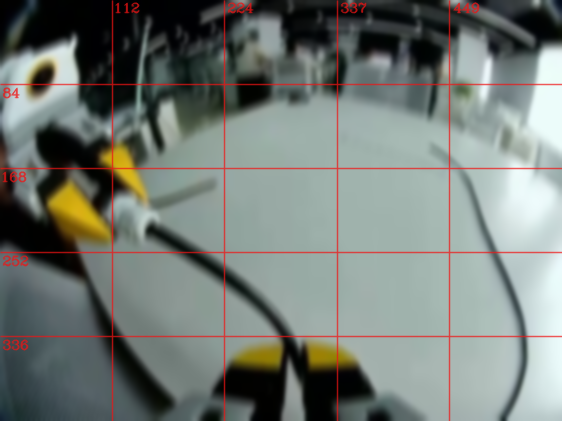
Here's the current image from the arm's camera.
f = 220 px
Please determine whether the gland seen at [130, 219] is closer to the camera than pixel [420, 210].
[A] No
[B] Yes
B
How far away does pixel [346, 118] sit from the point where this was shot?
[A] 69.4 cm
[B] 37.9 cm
A
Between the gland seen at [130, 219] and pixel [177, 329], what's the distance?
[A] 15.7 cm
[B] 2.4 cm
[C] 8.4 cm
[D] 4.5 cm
A
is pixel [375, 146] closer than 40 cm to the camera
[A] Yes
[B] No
B
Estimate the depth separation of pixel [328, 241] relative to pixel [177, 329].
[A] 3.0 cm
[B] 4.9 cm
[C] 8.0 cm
C
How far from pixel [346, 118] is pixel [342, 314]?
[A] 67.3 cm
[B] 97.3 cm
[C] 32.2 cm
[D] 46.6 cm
A
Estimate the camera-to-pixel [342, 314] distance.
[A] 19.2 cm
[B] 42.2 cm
A
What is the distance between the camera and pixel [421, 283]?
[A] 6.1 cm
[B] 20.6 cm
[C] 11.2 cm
B
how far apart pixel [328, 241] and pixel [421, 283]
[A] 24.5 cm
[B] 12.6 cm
B
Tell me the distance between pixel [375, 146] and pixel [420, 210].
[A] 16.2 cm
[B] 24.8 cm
B
